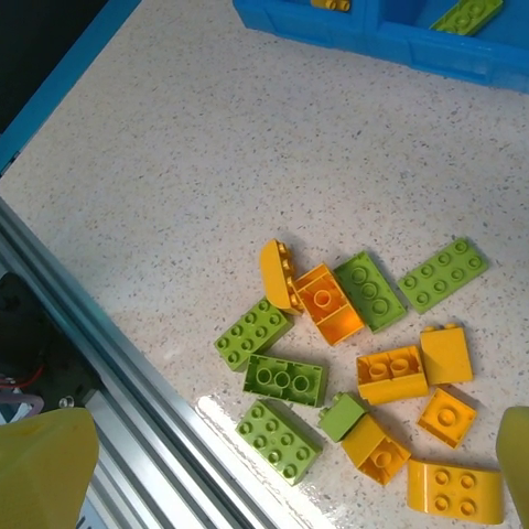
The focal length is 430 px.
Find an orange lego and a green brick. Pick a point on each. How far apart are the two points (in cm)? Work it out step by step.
Orange lego: at (321, 294), depth ≈ 33.6 cm
Green brick: at (371, 297), depth ≈ 35.0 cm
Offset in the image plane ≈ 4.2 cm
Depth offset = 35.0 − 33.6 = 1.4 cm
Total distance = √(offset in the image plane² + depth offset²) = √(4.2² + 1.4²) = 4.4 cm
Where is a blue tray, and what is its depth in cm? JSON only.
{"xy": [511, 54], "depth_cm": 32.0}
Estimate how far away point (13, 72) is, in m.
0.59
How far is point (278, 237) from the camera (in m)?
0.41
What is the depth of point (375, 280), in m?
0.36
